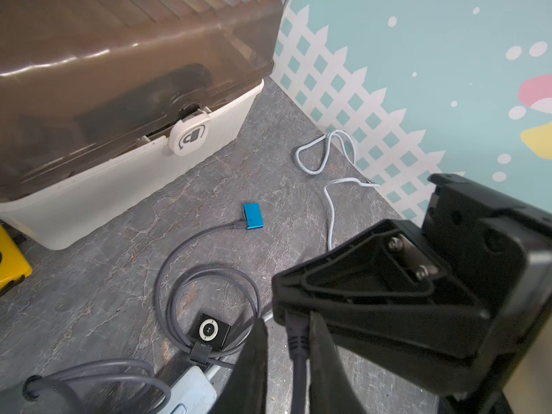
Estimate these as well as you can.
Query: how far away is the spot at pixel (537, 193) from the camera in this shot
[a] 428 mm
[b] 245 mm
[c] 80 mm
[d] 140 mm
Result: [a]
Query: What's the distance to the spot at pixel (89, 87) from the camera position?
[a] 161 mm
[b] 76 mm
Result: [a]
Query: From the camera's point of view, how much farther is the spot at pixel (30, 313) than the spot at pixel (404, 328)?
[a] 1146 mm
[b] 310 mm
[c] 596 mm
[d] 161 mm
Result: [d]
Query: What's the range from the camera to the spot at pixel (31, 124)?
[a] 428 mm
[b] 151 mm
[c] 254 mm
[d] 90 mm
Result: [b]
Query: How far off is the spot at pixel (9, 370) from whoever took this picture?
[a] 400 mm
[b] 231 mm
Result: [b]
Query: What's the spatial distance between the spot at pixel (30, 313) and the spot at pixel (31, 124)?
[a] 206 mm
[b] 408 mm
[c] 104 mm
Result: [a]
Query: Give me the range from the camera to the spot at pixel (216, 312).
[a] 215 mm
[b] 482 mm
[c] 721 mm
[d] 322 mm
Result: [d]
